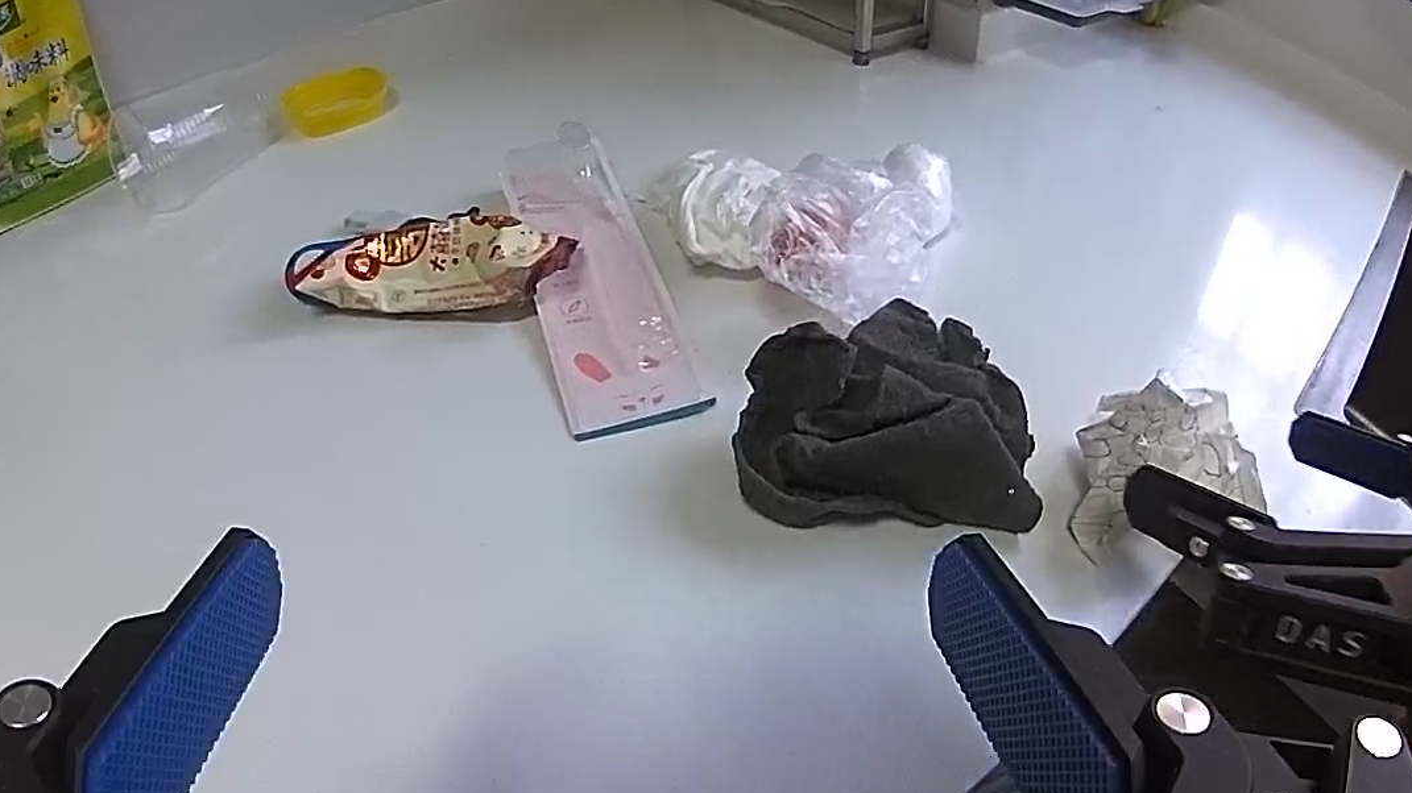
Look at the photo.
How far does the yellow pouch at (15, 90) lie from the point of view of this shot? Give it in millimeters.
429 mm
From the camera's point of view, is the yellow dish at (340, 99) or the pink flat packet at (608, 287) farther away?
the yellow dish
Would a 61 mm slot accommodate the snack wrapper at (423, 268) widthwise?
yep
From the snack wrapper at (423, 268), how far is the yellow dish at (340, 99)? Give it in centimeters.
26 cm
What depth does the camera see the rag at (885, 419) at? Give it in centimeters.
25 cm
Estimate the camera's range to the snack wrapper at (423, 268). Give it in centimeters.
34 cm
